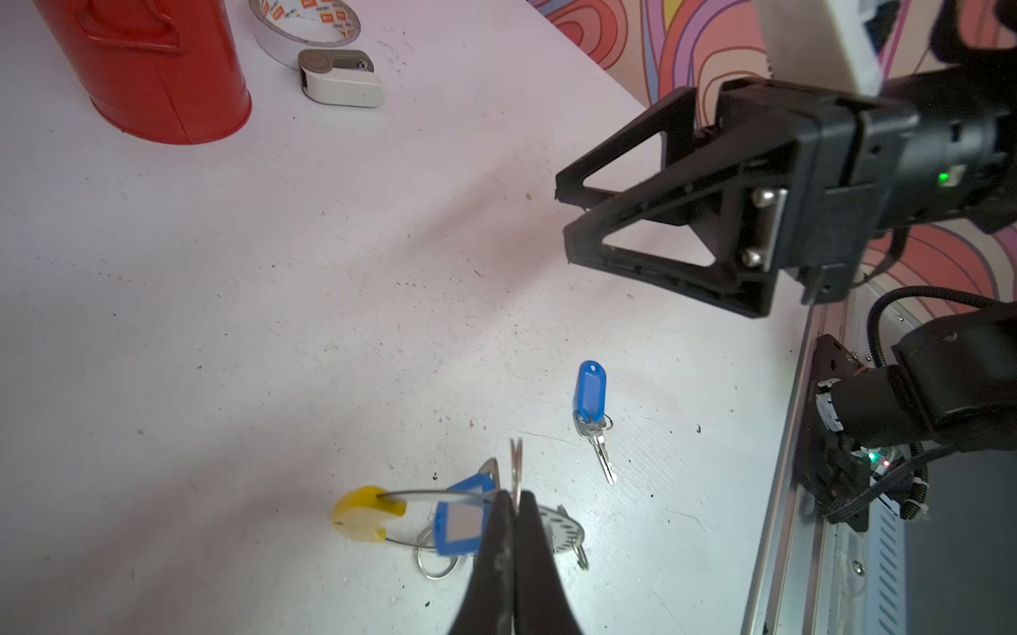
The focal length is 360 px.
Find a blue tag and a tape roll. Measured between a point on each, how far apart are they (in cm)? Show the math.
Blue tag: pixel (591, 384), depth ≈ 27.7 cm
Tape roll: pixel (326, 25), depth ≈ 36.6 cm
Difference across the image ≈ 41.5 cm
Depth difference = 36.6 - 27.7 = 8.9 cm
Total distance = sqrt(difference across the image^2 + depth difference^2) = sqrt(41.5^2 + 8.9^2) = 42.4 cm
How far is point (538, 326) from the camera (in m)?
0.290
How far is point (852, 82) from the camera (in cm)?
12.1
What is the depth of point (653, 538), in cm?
24.4
